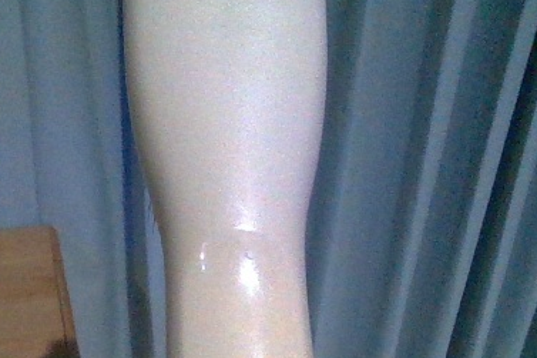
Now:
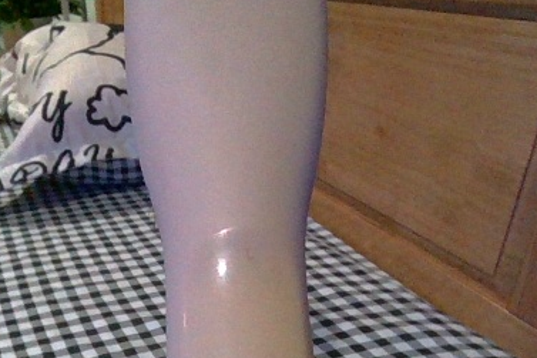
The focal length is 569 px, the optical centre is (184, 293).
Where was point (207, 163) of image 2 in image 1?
moved
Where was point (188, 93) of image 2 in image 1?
moved
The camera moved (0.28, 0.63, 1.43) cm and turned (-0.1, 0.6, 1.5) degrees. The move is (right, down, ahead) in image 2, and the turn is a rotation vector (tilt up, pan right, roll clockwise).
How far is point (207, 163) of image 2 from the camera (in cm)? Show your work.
In image 1: it moved, so can't triangulate
Depth ≈ 8.9 cm
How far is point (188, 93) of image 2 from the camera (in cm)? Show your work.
In image 1: it moved, so can't triangulate
Depth ≈ 9.2 cm
